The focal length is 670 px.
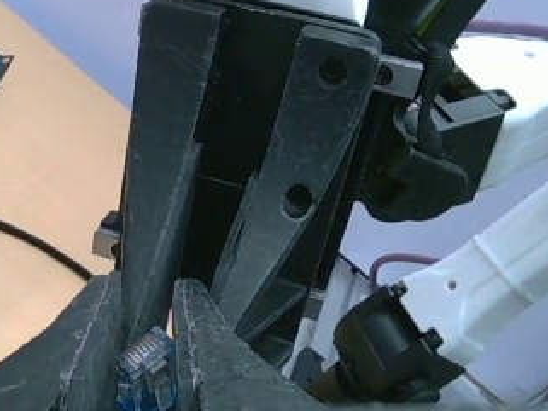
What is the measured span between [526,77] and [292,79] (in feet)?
0.645

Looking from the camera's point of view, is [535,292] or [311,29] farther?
[535,292]

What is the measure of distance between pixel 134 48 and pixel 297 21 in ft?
2.184

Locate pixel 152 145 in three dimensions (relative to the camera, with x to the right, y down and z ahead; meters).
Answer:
(-0.032, -0.016, 0.177)

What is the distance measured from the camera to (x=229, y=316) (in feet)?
0.553

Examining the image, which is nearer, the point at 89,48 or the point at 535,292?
the point at 535,292

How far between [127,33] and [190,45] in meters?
0.665

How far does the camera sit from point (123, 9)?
0.795 meters

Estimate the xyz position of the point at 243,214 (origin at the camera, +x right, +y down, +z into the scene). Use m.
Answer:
(-0.008, 0.002, 0.178)

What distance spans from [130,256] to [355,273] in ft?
2.335

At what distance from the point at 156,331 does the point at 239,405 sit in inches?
3.28

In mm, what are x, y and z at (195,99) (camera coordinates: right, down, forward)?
(-21, -28, 179)

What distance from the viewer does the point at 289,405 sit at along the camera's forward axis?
78mm

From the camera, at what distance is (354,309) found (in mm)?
534

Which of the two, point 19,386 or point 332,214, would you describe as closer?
point 19,386

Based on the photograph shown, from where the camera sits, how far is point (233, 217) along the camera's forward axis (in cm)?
18.5

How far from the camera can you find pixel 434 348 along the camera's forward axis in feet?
1.624

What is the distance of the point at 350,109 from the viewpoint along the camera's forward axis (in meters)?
0.178

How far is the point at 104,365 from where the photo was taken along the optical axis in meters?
0.109

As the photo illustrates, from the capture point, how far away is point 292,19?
18.2 centimetres

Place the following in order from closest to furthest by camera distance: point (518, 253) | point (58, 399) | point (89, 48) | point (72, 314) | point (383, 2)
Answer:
point (58, 399) → point (72, 314) → point (383, 2) → point (518, 253) → point (89, 48)

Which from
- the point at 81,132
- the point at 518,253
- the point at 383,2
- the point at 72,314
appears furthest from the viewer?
the point at 81,132

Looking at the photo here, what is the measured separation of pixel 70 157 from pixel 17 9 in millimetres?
298
